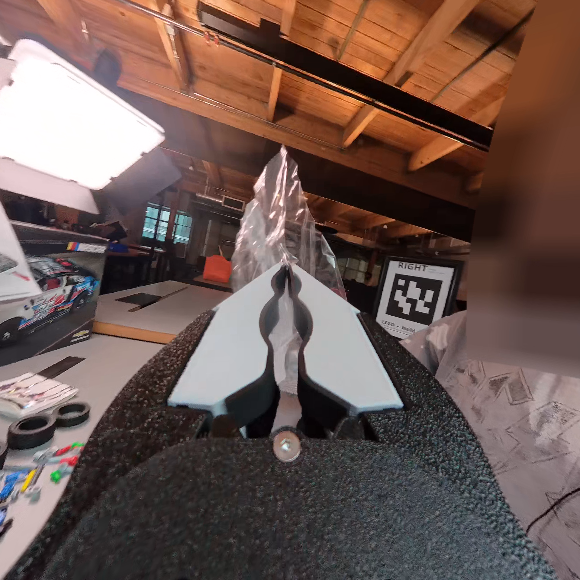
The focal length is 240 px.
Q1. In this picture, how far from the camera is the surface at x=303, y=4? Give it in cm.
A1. 224 cm

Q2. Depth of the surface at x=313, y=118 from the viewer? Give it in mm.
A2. 3806 mm

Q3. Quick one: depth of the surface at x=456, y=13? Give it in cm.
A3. 185 cm

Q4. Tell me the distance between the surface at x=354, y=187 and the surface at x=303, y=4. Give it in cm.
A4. 238 cm

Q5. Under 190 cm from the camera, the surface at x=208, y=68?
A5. No

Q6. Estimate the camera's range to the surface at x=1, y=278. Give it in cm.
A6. 32 cm

